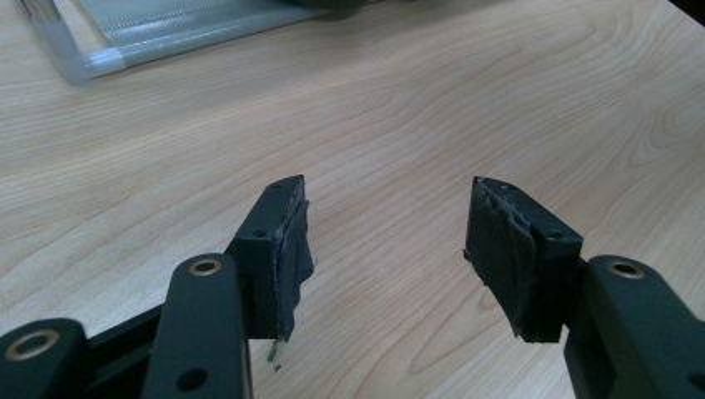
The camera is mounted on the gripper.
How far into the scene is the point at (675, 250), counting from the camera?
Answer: 23.5 cm.
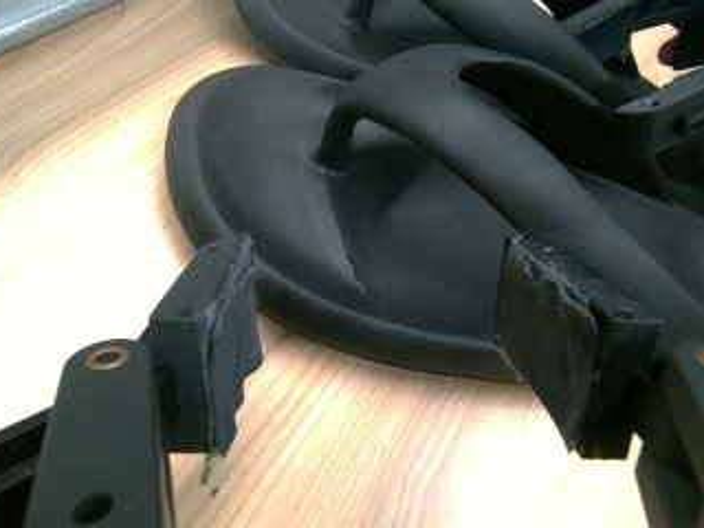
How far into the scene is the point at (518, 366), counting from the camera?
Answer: 10.0 cm.
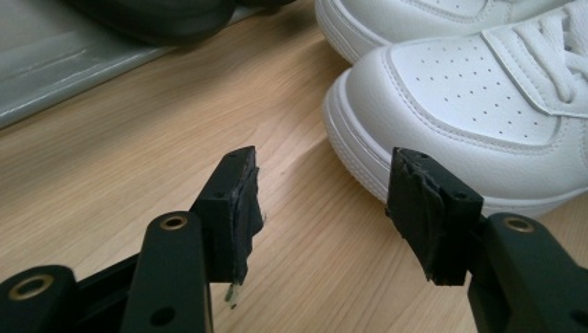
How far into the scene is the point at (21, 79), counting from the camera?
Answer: 16.7 cm.
